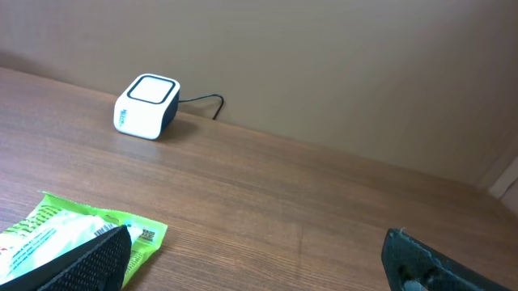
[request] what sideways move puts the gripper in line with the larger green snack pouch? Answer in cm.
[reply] Left by 18.6 centimeters
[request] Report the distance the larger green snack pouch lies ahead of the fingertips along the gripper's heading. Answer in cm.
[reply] Roughly 12.3 centimeters
